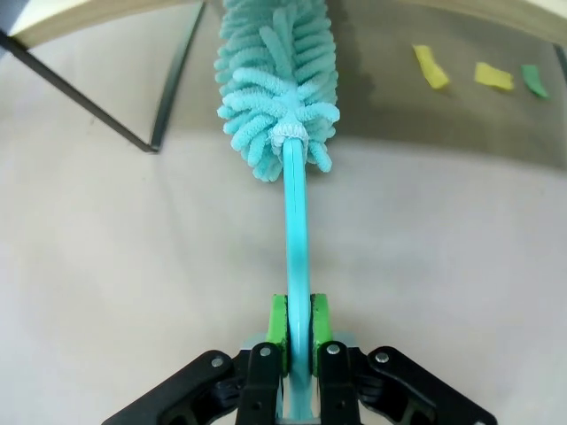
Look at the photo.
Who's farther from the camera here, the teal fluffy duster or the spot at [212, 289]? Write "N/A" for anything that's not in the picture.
The spot at [212, 289]
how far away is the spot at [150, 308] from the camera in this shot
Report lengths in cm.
Approx. 23.1 cm
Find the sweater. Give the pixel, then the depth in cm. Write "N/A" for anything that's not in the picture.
N/A
